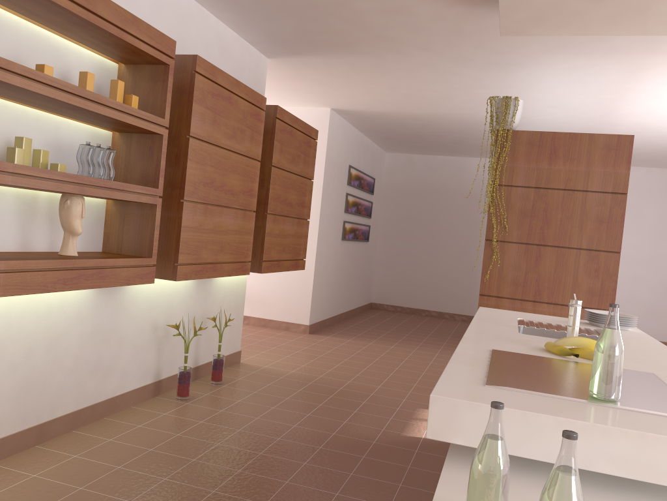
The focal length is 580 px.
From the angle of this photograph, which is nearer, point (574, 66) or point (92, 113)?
point (92, 113)

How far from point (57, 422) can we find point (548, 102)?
4575 mm

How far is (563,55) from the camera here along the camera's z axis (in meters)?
3.93

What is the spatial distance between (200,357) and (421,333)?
376 centimetres

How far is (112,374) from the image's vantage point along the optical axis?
3224 millimetres

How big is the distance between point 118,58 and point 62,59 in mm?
293

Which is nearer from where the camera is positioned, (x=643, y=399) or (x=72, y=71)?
(x=643, y=399)

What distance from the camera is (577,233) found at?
158 inches

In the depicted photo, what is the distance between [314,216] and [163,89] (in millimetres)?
3637

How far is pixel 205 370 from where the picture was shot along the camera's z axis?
13.9 ft

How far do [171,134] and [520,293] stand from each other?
2.60 metres

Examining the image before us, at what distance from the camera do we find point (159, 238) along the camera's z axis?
310 centimetres

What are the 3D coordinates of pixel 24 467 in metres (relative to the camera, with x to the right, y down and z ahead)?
(-1.33, 0.94, 2.49)

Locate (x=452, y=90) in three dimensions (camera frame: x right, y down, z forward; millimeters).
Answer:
(1050, -1413, 5103)

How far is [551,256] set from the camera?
405 centimetres

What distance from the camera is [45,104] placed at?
229 cm

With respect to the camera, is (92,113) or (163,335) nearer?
(92,113)

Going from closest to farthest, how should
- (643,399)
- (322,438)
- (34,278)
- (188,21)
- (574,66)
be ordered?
(643,399) → (34,278) → (322,438) → (188,21) → (574,66)

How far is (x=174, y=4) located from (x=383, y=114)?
3323 mm

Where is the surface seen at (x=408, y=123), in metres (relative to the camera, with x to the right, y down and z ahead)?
(0.87, -1.48, 6.75)

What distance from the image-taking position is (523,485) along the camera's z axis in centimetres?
123

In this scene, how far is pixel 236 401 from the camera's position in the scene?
372cm

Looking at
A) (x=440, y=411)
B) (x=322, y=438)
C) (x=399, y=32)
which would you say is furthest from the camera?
(x=399, y=32)
